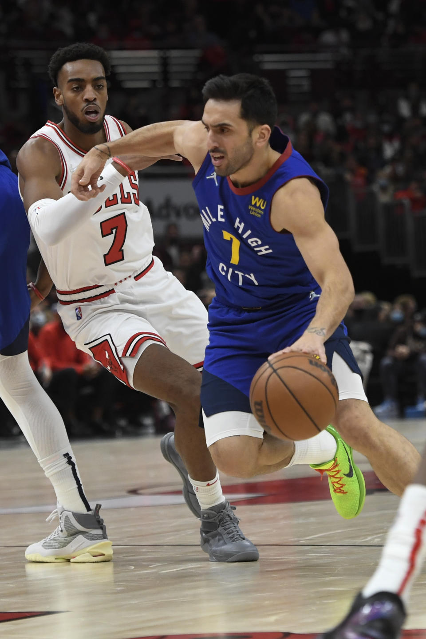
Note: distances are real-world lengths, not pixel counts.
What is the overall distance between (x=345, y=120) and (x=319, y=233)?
32476mm

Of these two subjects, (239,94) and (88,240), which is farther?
(88,240)

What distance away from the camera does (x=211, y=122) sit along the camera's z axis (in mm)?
7125

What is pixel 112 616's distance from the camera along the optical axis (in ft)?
19.3

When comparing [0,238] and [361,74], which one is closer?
[0,238]

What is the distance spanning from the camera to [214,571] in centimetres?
748

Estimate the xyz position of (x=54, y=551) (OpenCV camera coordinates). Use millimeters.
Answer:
(-708, 1037, 8516)

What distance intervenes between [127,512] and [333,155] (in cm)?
2534

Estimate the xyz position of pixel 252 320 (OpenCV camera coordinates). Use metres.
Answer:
(0.16, 0.00, 7.88)

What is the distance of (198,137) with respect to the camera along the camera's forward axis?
7984 millimetres

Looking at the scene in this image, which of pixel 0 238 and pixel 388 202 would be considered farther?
pixel 388 202

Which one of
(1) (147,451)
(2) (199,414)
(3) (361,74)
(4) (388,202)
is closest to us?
(2) (199,414)

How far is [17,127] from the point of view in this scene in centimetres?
3183

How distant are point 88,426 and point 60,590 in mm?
18393

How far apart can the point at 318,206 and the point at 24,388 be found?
8.04 feet

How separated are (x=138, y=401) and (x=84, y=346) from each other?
16761mm

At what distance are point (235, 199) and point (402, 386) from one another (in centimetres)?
2048

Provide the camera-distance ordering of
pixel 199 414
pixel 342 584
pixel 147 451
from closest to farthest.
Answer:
pixel 342 584, pixel 199 414, pixel 147 451

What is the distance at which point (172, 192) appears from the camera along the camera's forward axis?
3156cm

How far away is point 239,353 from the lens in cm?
784

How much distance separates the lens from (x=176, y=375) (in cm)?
827

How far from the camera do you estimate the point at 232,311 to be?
26.5 ft

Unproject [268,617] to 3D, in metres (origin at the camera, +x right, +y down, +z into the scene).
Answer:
(0.16, 0.88, 5.60)
